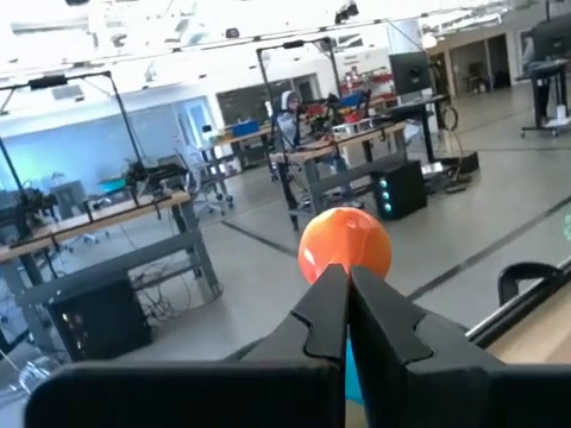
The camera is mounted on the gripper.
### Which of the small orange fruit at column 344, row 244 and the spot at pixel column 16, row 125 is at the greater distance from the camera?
The spot at pixel column 16, row 125

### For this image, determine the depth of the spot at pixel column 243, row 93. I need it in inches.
~207.0 in

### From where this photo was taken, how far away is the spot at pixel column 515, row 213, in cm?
~314.5 cm

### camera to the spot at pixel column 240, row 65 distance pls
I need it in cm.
~519.5 cm

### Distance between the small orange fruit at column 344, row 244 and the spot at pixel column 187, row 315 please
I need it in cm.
~307.3 cm

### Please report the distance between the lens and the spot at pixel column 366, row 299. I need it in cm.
~8.1 cm

